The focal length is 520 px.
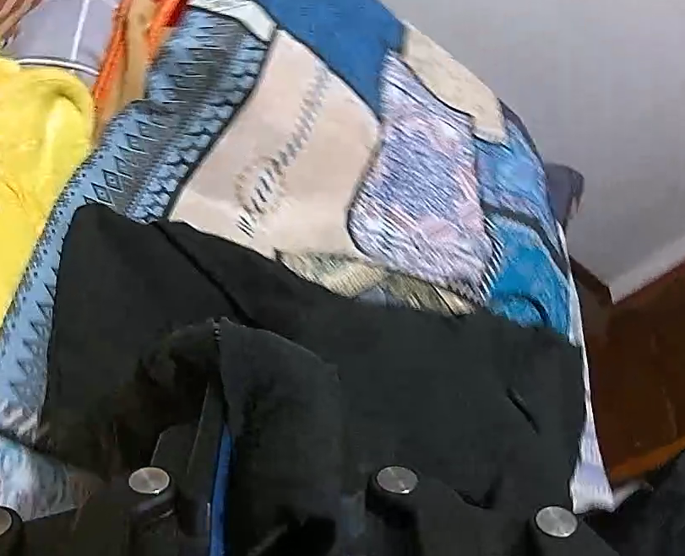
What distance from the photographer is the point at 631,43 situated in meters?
1.261

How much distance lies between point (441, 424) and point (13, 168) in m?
0.341

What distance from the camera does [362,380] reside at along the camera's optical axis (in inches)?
13.18

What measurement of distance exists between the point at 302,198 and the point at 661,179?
1.774 m

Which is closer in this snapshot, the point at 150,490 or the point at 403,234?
the point at 150,490

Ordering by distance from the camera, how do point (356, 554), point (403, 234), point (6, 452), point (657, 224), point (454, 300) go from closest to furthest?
point (356, 554)
point (6, 452)
point (454, 300)
point (403, 234)
point (657, 224)

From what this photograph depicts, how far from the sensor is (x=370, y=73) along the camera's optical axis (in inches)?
21.46

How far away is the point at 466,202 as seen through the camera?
1.963ft

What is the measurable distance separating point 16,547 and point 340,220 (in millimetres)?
462

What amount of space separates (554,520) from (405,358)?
0.287 m

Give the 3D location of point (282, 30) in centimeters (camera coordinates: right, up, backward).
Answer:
(-5.0, 22.4, -43.1)

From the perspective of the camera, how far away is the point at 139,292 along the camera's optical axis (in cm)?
29.2

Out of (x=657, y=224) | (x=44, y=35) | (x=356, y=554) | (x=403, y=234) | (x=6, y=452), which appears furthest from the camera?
(x=657, y=224)

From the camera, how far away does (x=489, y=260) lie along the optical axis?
554 mm

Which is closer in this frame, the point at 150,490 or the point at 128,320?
the point at 150,490

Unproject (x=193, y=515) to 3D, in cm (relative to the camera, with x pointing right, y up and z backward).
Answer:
(-2.2, -3.8, -7.4)

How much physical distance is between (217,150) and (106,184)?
0.101 meters

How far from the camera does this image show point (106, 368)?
0.263m

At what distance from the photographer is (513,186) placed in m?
0.657

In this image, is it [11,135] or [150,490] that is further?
[11,135]

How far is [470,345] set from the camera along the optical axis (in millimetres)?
399

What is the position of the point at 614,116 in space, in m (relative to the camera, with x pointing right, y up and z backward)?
(0.910, 0.508, -1.482)

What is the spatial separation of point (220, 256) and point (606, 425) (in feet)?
6.362
